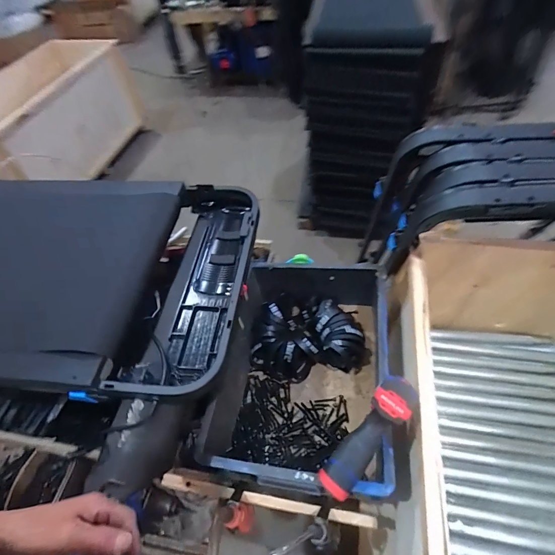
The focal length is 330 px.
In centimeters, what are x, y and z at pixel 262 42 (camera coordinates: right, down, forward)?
(-11.2, -171.3, 242.9)

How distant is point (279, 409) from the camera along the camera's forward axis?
2.596ft

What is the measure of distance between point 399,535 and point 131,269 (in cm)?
92.0

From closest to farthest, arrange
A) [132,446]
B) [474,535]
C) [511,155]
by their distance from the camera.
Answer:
[132,446], [511,155], [474,535]

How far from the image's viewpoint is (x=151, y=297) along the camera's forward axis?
1071mm

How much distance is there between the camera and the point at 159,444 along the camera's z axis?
1.637 ft

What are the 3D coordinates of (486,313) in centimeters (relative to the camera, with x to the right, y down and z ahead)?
(56.8, 9.6, 90.4)

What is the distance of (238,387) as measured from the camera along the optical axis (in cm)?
80.3

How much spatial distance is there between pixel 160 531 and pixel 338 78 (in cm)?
132.4

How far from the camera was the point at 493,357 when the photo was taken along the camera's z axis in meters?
0.92

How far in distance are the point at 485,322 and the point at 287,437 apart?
633mm

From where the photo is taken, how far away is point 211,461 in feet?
1.96

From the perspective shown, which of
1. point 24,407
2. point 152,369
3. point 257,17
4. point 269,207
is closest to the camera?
point 152,369

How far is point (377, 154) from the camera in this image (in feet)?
4.72

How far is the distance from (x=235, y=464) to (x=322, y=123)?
122.2 centimetres

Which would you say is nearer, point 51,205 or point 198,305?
point 198,305

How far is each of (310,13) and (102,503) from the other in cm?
209.0

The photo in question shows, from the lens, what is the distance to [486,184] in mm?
545

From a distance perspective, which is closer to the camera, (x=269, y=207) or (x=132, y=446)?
(x=132, y=446)

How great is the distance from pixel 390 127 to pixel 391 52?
31.9 centimetres

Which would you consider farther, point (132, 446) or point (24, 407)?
point (24, 407)

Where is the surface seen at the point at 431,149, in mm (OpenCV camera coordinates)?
(315, -263, 683)

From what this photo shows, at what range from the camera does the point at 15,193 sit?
82.7cm
